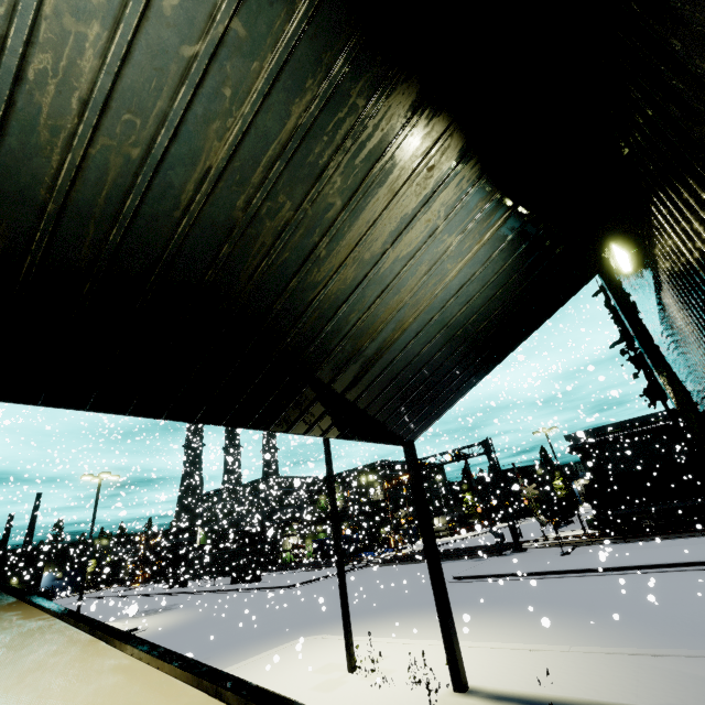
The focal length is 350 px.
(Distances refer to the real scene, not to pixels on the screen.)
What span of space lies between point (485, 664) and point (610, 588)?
963cm

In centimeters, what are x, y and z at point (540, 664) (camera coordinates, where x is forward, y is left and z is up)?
(810, -432, -718)

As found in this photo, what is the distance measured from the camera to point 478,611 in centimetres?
1425

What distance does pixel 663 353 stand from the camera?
19.5 feet

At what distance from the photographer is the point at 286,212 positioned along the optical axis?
13.0 ft

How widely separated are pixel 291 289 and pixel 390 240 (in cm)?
151

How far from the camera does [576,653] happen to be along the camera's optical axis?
8367 millimetres

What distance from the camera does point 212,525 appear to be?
74688mm

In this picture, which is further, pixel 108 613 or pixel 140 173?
pixel 108 613

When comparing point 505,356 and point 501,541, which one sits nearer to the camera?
point 505,356

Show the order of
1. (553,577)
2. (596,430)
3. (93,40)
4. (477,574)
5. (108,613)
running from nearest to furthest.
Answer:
(93,40) → (553,577) → (477,574) → (108,613) → (596,430)

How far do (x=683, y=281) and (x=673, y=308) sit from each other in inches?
41.7

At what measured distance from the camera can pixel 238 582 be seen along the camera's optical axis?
4075cm

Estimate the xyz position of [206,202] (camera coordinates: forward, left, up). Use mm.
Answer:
(3545, 1468, 1512)

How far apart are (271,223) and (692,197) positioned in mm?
3489

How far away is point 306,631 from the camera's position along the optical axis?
15.5 meters

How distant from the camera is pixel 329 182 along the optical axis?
12.9 ft

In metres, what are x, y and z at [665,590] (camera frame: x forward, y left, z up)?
(12.98, -11.54, -8.78)

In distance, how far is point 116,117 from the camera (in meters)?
2.84

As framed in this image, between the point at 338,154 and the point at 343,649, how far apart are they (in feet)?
46.1

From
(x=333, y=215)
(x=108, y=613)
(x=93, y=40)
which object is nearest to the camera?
(x=93, y=40)

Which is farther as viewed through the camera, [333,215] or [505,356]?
[505,356]

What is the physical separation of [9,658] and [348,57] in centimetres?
442
